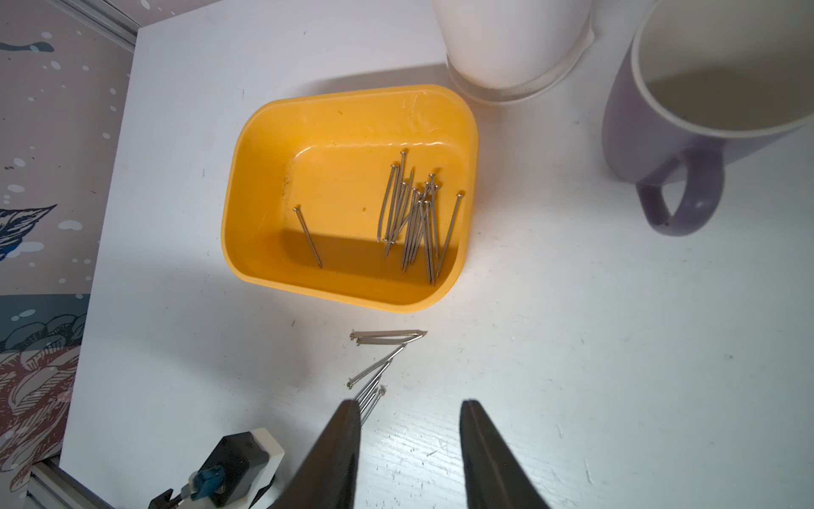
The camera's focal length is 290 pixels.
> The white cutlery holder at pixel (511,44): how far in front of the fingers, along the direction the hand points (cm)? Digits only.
16.9
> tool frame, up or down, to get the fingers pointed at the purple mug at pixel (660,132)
up
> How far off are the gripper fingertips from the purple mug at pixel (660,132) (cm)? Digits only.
16.9
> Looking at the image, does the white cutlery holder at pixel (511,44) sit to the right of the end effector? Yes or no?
Yes.
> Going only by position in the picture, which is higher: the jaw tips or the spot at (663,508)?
The jaw tips.
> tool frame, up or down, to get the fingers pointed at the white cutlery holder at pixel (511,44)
up
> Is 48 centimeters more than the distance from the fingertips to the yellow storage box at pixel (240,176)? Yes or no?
Yes.
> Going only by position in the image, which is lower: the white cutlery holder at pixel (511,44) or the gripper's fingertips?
The gripper's fingertips.
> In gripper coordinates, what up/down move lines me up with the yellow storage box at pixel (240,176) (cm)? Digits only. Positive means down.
-2.2
